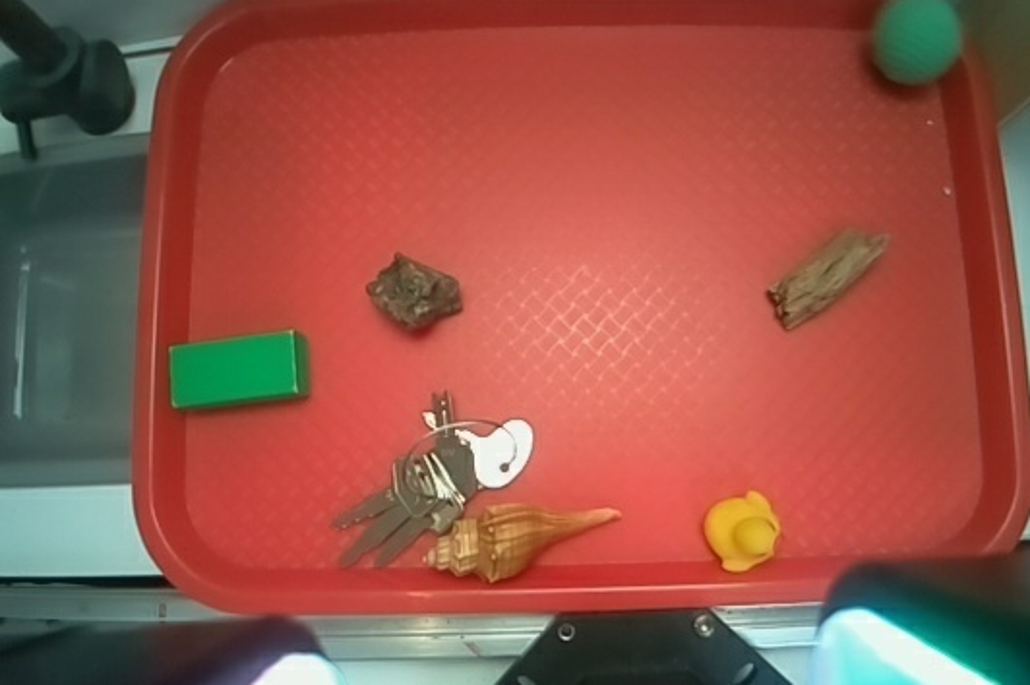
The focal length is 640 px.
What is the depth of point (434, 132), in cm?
30.2
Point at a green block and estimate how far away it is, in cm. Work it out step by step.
Position in the image: (256, 368)
Edges: (170, 378), (307, 363)
Span in the image = sqrt((307 - 170)^2 + (378 - 363)^2) = 138 px
Real span: about 6.3 cm
Distance from the camera = focal length * real span / span in the image = 640 * 6.3 / 138 = 29.2 cm
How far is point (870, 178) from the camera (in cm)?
30.8
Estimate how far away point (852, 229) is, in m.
0.302
